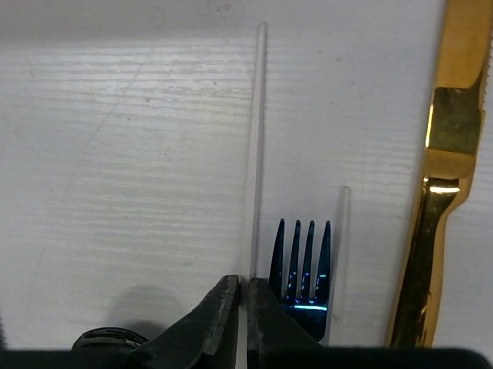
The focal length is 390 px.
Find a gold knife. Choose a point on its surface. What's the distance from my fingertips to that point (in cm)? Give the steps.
Where the fingertips would meet: at (245, 285), depth ≈ 14.9 cm
Gold knife: at (456, 110), depth ≈ 13.5 cm
Ahead = object depth - fingertip depth = 13.5 - 14.9 = -1.4 cm
Right of the fingertips ≈ 7.5 cm
Down from the fingertips ≈ -6.4 cm
Distance = sqrt(ahead^2 + right^2 + down^2) = sqrt((-1.4)^2 + 7.5^2 + (-6.4)^2) = 10.0 cm
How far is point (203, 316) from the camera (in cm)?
10.0
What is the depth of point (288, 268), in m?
0.15
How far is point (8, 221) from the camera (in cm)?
14.9
